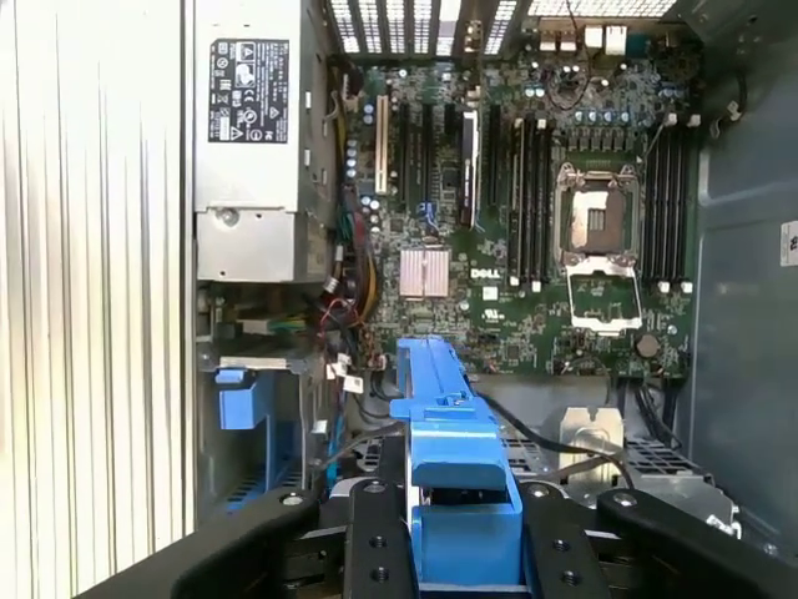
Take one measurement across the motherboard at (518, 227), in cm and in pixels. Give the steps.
Physical size ~ 29.5 cm
Edges: (515, 371), (523, 50)
Size in the image = sqrt((523 - 515)**2 + (371 - 50)**2) = 321 px
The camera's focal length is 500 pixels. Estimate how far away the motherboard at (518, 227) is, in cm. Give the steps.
Distance = focal length * physical size / size in the image = 500 * 29.5 / 321 = 46.0 cm
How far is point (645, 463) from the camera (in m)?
0.41
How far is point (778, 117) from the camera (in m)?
0.36
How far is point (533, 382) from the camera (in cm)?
47.2
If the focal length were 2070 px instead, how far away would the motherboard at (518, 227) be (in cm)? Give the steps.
Distance = focal length * physical size / size in the image = 2070 * 29.5 / 321 = 190.2 cm
